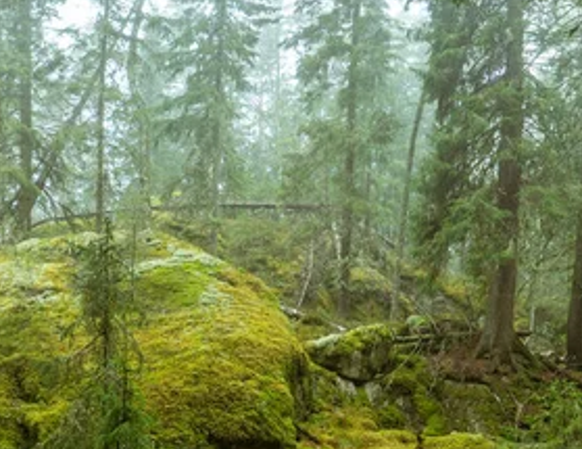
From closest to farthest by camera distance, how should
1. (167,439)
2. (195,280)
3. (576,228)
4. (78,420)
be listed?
(78,420)
(167,439)
(195,280)
(576,228)

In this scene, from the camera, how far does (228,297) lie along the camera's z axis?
12.9 m

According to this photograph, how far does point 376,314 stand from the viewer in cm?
2426

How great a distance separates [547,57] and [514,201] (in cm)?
484

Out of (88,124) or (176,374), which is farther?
(88,124)

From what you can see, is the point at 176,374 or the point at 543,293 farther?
the point at 543,293

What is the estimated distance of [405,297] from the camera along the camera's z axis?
22748 millimetres

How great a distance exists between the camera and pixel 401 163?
3305cm

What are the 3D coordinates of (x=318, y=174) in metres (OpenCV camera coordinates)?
(0.85, -1.62, 26.76)

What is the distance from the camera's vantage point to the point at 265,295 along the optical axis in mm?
14308

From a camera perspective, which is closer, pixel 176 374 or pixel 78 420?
pixel 78 420

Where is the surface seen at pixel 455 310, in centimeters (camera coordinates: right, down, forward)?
(493, 261, 2469)

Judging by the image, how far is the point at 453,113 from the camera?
56.1 feet

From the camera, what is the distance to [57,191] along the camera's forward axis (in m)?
15.1

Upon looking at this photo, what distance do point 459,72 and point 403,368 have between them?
637 centimetres

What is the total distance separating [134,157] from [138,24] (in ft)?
13.0

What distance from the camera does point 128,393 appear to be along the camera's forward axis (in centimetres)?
556

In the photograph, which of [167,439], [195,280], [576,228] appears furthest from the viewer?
[576,228]

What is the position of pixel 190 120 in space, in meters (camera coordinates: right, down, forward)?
(-2.97, -3.05, 23.71)

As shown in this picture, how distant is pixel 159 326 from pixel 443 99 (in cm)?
879

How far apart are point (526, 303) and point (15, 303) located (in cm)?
1688

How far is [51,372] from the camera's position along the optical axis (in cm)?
662

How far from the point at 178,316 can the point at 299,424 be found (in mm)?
2412
